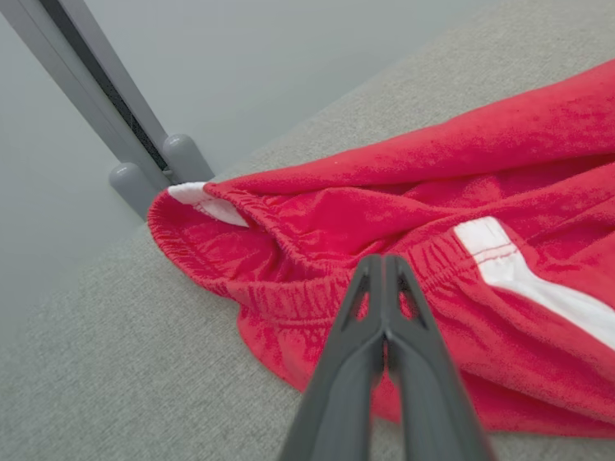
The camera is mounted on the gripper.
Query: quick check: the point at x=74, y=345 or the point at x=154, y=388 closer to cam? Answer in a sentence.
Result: The point at x=154, y=388 is nearer.
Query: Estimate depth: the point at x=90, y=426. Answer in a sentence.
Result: I'd estimate 17cm.
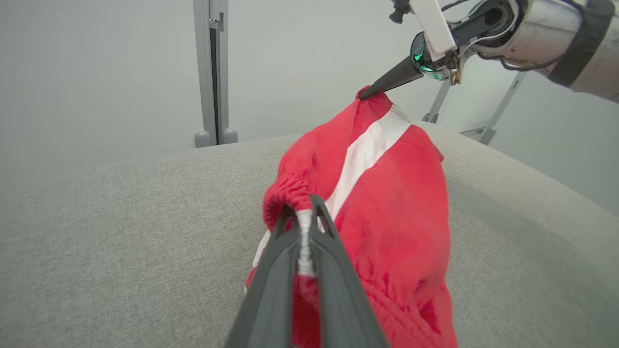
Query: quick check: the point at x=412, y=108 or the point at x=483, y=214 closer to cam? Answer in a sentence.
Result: The point at x=483, y=214 is nearer.
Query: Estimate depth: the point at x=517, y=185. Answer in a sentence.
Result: I'd estimate 37cm.
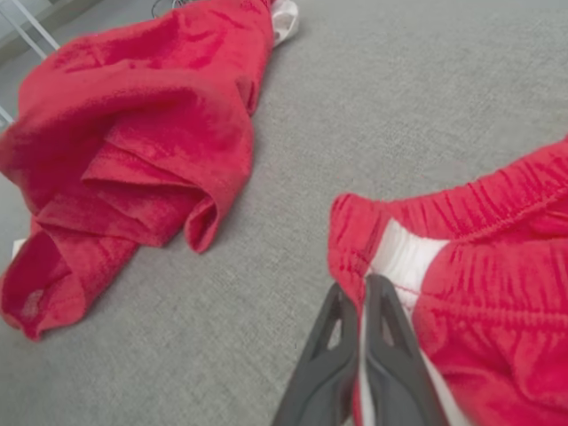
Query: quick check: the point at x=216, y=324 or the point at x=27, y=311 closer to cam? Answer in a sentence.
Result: The point at x=216, y=324 is nearer.
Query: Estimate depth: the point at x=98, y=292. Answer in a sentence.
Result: I'd estimate 22cm.
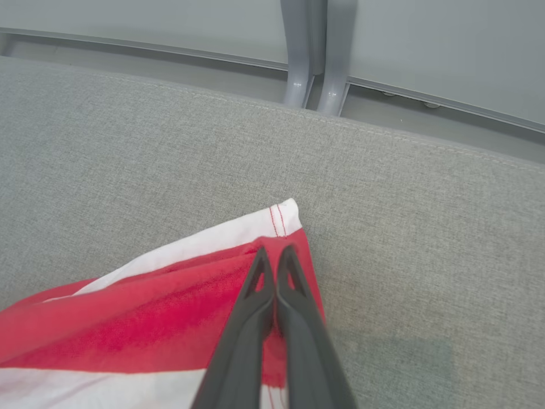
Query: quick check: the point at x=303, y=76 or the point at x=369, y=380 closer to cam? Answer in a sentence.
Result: The point at x=369, y=380 is nearer.
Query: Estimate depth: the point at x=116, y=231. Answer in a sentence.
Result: I'd estimate 19cm.
